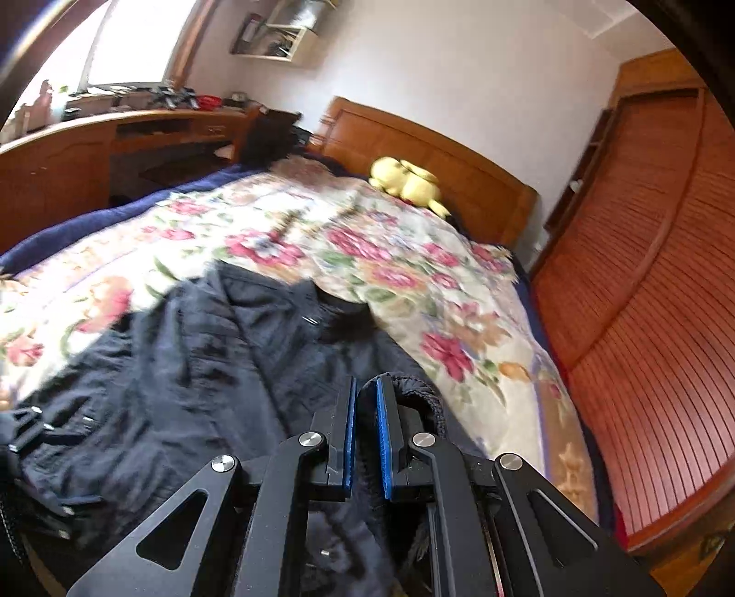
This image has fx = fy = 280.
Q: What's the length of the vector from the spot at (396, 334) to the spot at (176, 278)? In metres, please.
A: My estimate is 0.502 metres.
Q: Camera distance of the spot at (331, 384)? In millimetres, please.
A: It's roughly 458 millimetres from the lens.
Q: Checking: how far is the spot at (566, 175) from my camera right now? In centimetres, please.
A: Its depth is about 140.5 centimetres.
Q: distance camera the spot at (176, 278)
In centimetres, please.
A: 49.4 centimetres or so.
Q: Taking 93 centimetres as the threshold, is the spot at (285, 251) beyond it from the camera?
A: no
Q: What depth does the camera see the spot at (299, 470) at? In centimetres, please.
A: The spot at (299, 470) sits about 6.7 centimetres away.
